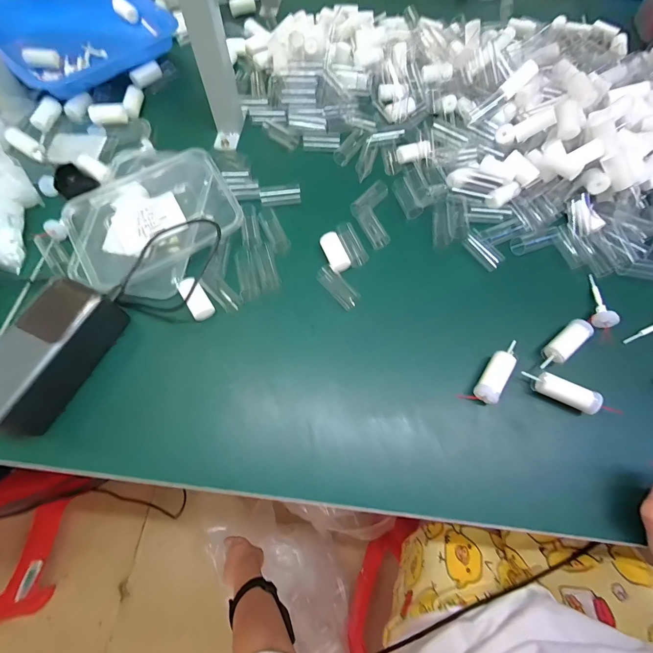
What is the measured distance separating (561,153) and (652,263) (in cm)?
16.1

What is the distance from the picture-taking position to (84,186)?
0.394m

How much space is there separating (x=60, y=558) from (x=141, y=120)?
1.041 m

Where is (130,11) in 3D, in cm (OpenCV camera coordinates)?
(-30.4, -48.7, 50.0)

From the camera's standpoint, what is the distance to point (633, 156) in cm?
36.7

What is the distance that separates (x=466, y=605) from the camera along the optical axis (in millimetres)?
389

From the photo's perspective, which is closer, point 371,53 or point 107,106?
point 107,106

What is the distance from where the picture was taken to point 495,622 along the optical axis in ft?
1.201

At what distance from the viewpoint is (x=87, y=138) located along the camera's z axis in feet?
1.421

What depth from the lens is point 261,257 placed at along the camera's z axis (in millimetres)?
351

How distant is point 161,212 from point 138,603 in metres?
1.073

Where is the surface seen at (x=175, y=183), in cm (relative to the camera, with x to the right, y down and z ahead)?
(-17.2, -16.3, 36.7)

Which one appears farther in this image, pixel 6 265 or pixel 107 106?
pixel 107 106

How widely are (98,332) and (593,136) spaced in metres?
0.576

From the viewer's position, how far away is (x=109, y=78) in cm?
45.3

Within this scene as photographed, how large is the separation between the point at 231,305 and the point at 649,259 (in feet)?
1.523

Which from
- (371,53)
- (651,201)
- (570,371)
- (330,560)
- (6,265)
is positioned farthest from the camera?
(330,560)

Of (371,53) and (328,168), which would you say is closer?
(328,168)

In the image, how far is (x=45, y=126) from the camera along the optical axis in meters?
0.421

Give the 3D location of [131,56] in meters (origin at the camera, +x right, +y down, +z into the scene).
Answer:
(-0.280, -0.388, 0.464)

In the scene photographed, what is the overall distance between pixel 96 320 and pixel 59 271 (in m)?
0.095

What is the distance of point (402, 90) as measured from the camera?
450mm

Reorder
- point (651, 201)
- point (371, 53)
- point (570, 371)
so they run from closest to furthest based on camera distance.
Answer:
1. point (570, 371)
2. point (651, 201)
3. point (371, 53)
